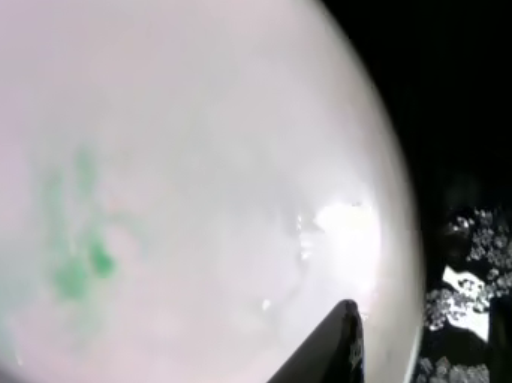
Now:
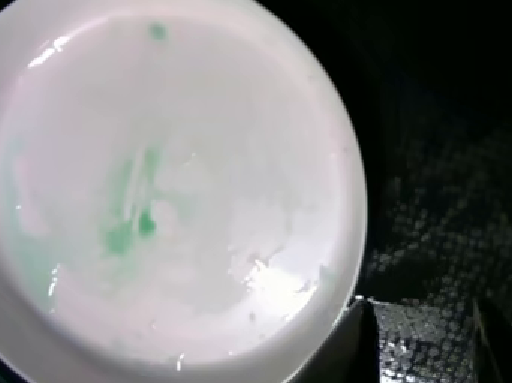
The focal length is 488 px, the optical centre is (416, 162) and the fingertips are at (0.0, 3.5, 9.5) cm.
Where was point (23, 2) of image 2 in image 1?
out of view
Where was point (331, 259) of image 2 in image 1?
[372, 305]
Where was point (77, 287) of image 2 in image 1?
[38, 342]
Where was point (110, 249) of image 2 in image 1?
[63, 291]
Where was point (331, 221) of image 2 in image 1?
[364, 251]
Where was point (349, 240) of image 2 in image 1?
[396, 276]
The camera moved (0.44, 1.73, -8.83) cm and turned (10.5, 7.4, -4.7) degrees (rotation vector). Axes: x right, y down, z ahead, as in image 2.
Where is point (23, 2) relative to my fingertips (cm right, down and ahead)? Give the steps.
Match in image 1: out of view, so can't triangulate
Depth ~ 19.5 cm
Right of the camera ~ -15.9 cm
Down from the camera ~ -6.5 cm
From the fingertips = (right, down, depth) - fingertips = (-15.9, -6.5, 19.5) - (0.0, 3.5, 9.5) = (-15.9, -10.0, 10.0) cm
Is that point where the fingertips would close? no
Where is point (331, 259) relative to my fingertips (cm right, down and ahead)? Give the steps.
Match in image 1: (372, 305)
Lens distortion: small
Corrected for the turn = (372, 305) rotated by (-10.5, -7.4, 4.7) degrees = (285, 406)
Disparity in y = 406 - 259 = 147 px
Pixels from centre = 406 - 162 = 244 px
Depth = (focal length * move down - pixels from centre * move ahead) / disparity = (488 * 1.73 - 244 * (-8.83)) / 147 = (844.24 - (-2154.52)) / 147 = 2998.76 / 147 = 20.4 cm
Right of the camera = (x - centre x) * depth / focal length = (331 - 416) * 20.4 / 488 = -3.6 cm
Down from the camera = (y - centre y) * depth / focal length = (259 - 162) * 20.4 / 488 = 4.1 cm
From the fingertips = (right, down, depth) - fingertips = (-3.6, 4.1, 20.4) - (0.0, 3.5, 9.5) = (-3.6, 0.6, 10.9) cm
Is that point where the fingertips would close? no
